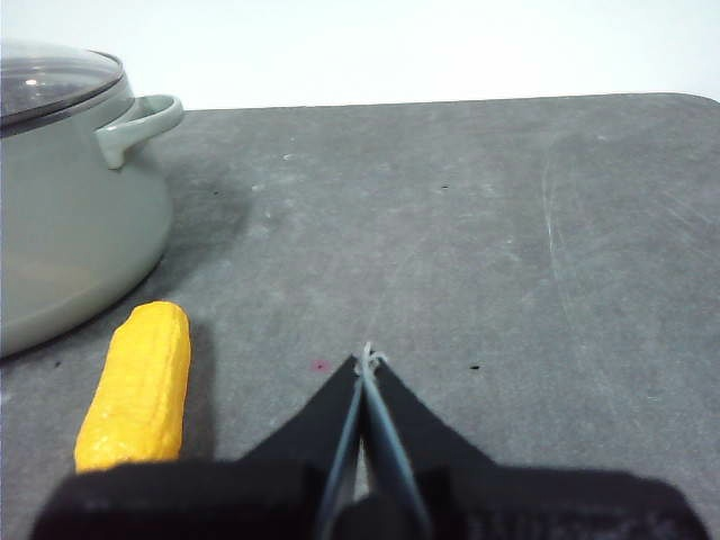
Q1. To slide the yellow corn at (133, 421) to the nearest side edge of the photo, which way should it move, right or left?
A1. left

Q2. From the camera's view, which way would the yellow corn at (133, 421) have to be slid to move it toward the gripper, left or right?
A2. right

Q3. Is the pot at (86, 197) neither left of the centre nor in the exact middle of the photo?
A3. no

